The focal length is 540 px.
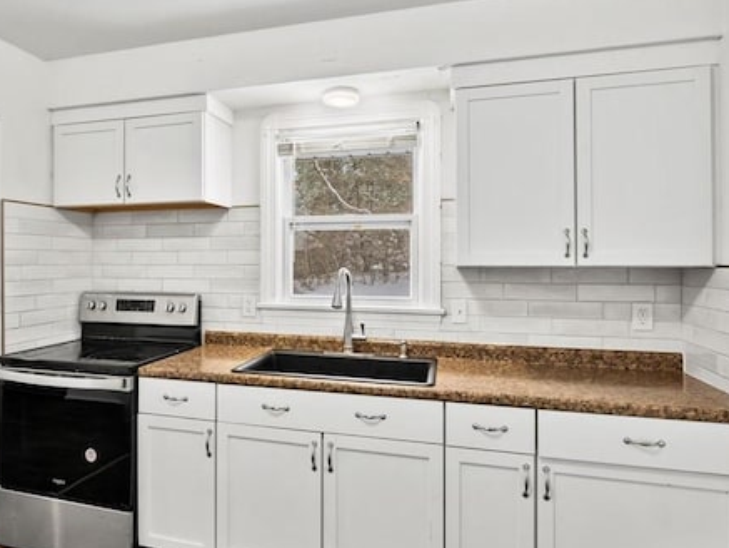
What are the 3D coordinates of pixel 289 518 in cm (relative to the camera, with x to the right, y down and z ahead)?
(-30, 97, 214)

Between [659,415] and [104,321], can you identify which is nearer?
[659,415]

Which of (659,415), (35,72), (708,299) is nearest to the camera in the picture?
(659,415)

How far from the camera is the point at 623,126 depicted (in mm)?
2199

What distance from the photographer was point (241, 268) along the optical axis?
113 inches

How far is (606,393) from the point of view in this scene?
2024 mm

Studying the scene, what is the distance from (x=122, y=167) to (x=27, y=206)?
1.69 feet

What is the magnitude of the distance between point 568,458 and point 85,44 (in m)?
2.77

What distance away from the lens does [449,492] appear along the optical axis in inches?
79.3

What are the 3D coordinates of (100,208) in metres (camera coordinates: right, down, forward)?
(-1.44, -0.36, 2.80)

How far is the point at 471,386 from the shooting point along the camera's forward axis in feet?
6.81

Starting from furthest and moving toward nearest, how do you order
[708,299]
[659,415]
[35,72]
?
[35,72]
[708,299]
[659,415]

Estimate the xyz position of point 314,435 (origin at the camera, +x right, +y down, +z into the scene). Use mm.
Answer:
(-201, 625, 2101)

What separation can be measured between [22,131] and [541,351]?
8.93 feet

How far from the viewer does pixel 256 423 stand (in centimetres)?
215

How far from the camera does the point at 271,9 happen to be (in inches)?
90.4

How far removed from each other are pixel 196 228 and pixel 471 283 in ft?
4.88

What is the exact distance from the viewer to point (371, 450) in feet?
6.77

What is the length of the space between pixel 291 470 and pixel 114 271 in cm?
166

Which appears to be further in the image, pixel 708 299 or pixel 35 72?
pixel 35 72

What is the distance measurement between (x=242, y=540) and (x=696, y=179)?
2228mm

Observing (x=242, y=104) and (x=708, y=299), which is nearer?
(x=708, y=299)

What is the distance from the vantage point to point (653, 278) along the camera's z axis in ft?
8.07
